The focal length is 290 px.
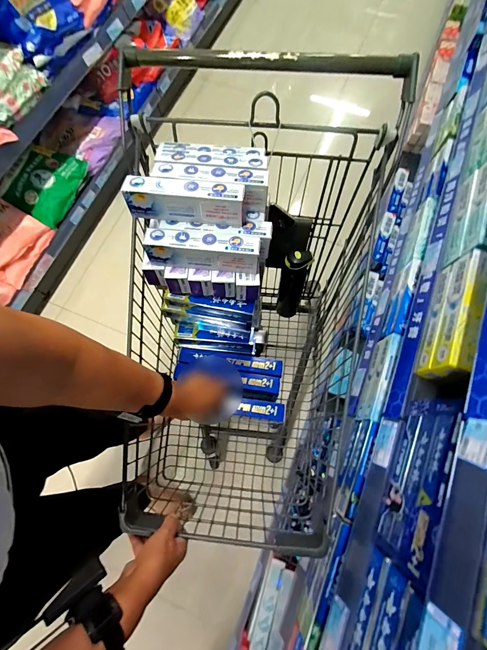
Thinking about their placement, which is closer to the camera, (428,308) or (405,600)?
(405,600)

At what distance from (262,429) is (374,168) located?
0.635 m

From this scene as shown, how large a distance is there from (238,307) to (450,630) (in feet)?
1.611

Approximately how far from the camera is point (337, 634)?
44.9 centimetres

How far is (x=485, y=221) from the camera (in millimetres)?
525

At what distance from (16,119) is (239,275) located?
106.4cm

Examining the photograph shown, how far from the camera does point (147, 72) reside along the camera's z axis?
1.323 metres

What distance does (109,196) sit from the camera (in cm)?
135.6

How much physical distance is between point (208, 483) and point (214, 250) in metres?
0.532

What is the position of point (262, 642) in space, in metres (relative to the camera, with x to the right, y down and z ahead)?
(0.049, 0.802, 0.725)

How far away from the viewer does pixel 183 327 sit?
2.151 ft

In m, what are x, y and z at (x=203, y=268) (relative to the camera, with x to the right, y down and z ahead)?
(-0.074, -0.103, 0.527)

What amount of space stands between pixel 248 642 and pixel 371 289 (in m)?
1.082

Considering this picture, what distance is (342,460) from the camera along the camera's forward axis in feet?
2.362

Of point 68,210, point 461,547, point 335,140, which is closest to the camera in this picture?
point 461,547

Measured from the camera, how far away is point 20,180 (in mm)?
1136

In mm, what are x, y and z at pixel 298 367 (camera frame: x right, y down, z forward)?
(158, 122, 819)

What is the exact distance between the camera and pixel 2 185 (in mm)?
1117

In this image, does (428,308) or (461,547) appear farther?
(428,308)

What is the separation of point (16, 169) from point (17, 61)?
362 mm

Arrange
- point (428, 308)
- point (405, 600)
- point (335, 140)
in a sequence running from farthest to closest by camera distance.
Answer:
point (428, 308) → point (335, 140) → point (405, 600)

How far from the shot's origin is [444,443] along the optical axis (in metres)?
0.406

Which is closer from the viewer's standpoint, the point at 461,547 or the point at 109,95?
the point at 461,547
